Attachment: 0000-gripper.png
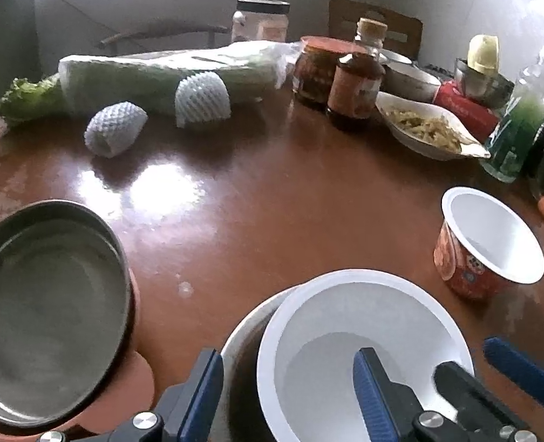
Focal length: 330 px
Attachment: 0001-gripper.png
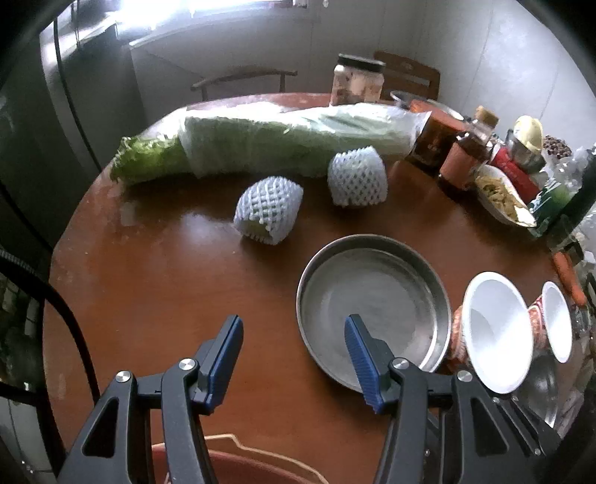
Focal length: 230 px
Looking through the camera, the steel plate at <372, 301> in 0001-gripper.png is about 0.191m away.
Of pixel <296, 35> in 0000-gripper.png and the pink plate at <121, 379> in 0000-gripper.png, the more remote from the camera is pixel <296, 35> in 0000-gripper.png.
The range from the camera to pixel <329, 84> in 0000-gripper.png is 0.432m.
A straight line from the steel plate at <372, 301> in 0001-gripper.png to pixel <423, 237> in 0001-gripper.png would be 0.111m long.
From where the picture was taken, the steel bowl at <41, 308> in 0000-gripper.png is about 0.163m away.
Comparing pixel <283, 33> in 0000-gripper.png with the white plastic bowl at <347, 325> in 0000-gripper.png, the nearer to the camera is the white plastic bowl at <347, 325> in 0000-gripper.png.
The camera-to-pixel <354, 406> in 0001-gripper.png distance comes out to 0.145m.
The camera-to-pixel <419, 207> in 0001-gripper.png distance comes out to 0.261m.
